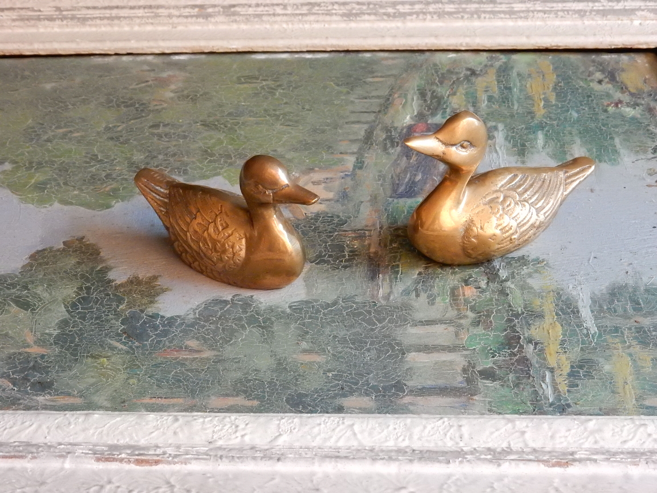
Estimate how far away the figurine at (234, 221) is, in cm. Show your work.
Endpoints: (143, 196), (319, 196)
Physical size ≈ 7.4 cm
Size in pixels = 319 − 143 = 176 px
Focal length ≈ 1140 px
Distance = focal length × physical size ÷ size in pixels = 1140 × 7.4 ÷ 176 = 47.9 cm
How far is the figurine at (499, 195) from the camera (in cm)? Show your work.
Endpoints: (409, 237), (594, 161)
Physical size ≈ 8.5 cm
Size in pixels = √((594 − 409)² + (237 − 161)²) = 200 px
Distance = focal length × physical size ÷ size in pixels = 1140 × 8.5 ÷ 200 = 48.5 cm
